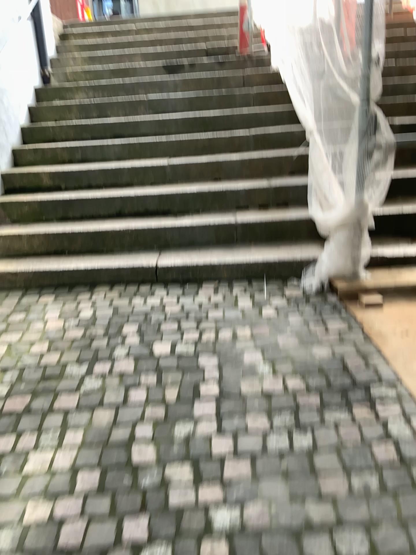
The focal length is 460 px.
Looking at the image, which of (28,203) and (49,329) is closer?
(49,329)

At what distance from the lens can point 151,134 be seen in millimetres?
4152

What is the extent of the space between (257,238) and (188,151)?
1.20m

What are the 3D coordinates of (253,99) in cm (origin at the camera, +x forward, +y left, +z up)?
(437, -44, 162)

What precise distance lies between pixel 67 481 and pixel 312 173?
261 centimetres

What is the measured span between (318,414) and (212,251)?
1.48 metres

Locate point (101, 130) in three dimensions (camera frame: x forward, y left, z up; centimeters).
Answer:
(422, 96, 129)

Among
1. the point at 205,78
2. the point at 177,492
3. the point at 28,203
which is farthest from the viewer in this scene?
the point at 205,78

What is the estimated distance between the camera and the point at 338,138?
2.73 meters

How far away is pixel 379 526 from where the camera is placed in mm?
1395

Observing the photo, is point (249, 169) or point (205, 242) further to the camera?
point (249, 169)

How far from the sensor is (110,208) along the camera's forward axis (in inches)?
136

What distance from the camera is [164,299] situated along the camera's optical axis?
2.71m

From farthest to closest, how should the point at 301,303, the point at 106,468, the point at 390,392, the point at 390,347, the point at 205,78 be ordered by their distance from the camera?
1. the point at 205,78
2. the point at 301,303
3. the point at 390,347
4. the point at 390,392
5. the point at 106,468

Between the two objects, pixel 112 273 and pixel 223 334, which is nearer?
pixel 223 334

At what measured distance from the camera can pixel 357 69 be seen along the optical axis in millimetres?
2393

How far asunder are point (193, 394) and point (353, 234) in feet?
4.38

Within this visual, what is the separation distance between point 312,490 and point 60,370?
124cm

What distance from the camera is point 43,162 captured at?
3.87 m

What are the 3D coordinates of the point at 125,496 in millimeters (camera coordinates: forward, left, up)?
(1536, 271, -749)

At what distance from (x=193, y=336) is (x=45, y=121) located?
2947 millimetres

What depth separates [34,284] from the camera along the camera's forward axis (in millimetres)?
2973

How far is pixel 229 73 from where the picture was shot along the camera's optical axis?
483 cm
